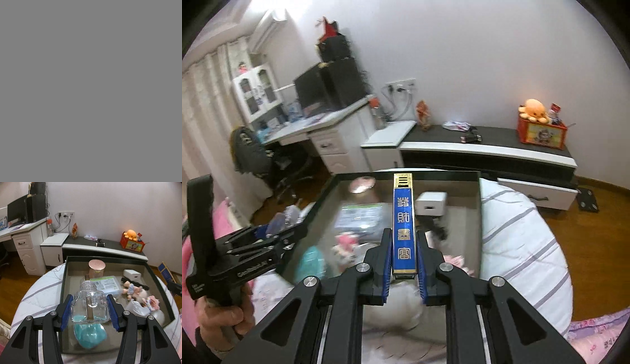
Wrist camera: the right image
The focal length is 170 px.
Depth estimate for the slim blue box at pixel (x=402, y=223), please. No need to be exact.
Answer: ~114mm
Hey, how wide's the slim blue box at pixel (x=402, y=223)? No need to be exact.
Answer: ~14mm
